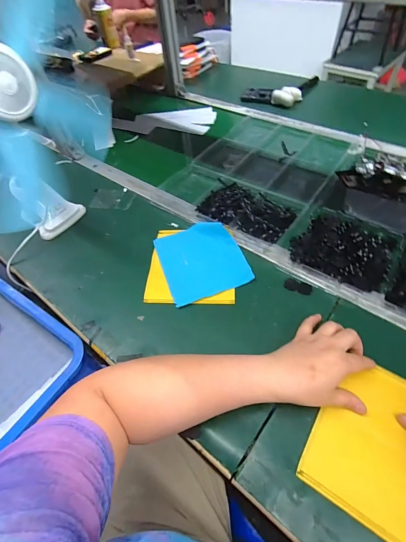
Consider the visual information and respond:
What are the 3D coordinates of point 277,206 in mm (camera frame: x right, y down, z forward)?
(151, -132, 581)

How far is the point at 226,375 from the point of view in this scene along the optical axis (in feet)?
1.10

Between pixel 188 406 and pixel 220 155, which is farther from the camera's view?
pixel 220 155

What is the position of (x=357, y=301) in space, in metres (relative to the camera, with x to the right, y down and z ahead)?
(0.243, 0.048, 0.445)

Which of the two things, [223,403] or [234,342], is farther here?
[234,342]

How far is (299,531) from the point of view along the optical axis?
29.4 centimetres

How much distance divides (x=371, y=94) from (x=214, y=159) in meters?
0.62

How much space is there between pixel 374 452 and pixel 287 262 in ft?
0.94

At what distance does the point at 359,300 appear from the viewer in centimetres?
44.3

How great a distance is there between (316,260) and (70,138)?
2.347 feet

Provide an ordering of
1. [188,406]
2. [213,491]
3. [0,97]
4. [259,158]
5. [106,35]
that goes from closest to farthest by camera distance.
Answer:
[188,406] → [0,97] → [213,491] → [259,158] → [106,35]

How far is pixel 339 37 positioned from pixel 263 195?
2.39 metres

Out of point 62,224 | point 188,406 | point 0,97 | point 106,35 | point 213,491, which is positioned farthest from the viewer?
point 106,35

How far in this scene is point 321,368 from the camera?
32.6 centimetres

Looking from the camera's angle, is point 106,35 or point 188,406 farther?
point 106,35

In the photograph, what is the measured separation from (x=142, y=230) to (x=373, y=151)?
22.15 inches

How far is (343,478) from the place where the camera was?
31.7 centimetres

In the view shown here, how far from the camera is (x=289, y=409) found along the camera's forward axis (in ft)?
1.19

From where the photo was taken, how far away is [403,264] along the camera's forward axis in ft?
1.51

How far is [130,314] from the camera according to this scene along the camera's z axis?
472 millimetres

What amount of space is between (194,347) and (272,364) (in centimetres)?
13.4

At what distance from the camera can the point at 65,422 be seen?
0.27m

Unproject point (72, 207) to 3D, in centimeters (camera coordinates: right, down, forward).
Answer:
(-28.4, -13.7, 61.7)
